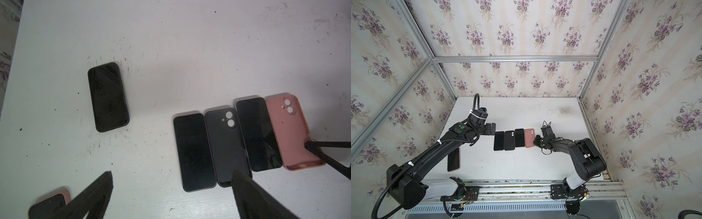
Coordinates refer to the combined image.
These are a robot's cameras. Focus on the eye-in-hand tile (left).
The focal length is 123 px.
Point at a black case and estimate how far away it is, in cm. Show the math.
Position in the image: (108, 97)
Endpoints: (101, 65), (114, 128)
Apparent size = sqrt((114 - 101)**2 + (128 - 65)**2) = 64 px
Physical size ~ 15.1 cm
Depth = focal length * physical size / apparent size = 123 * 15.1 / 64 = 29.0 cm
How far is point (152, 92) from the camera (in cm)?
30.0
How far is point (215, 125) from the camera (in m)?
0.279
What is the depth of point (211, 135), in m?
0.274
